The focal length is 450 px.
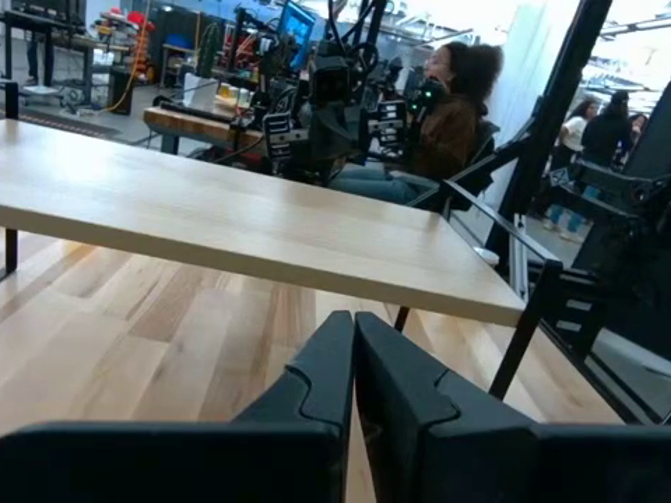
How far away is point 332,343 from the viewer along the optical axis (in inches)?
3.32

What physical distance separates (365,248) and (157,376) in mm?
193

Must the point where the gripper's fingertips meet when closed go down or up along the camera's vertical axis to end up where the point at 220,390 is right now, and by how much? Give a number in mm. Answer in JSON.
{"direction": "down", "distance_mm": 88}

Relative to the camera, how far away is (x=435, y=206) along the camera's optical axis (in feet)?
2.500

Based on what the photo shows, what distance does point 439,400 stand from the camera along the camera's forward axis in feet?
0.209

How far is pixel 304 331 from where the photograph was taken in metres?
0.452

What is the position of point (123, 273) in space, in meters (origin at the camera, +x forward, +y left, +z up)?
(0.467, 0.223, -0.023)

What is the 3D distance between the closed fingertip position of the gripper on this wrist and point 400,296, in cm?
14.9

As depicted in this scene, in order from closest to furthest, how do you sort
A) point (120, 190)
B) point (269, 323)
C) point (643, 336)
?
point (120, 190)
point (269, 323)
point (643, 336)

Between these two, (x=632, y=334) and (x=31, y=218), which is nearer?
(x=31, y=218)

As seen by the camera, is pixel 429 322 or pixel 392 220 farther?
pixel 429 322

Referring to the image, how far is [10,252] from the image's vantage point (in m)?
0.436

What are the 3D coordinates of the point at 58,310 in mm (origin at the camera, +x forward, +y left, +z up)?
(383, 242, -52)

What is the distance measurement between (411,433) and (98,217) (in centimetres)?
23.3

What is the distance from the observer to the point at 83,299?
407 millimetres

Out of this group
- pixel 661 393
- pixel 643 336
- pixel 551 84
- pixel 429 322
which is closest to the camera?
pixel 429 322

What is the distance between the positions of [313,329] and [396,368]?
0.395m

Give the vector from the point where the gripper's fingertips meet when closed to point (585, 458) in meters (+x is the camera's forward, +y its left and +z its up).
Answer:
(-0.074, -0.014, 0.004)

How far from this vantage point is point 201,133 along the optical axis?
173.8 cm

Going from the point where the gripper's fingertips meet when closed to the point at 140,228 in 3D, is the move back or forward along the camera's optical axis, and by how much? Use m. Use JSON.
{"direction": "forward", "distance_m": 0.134}

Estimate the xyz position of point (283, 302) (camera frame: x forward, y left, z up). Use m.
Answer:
(0.497, 0.058, -0.056)

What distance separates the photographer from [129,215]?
0.837 feet

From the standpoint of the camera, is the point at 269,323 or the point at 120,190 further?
the point at 269,323

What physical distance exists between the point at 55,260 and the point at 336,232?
0.327m

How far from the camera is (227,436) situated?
0.033 metres

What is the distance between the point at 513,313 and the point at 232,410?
0.207 meters

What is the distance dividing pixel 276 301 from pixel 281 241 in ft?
0.772
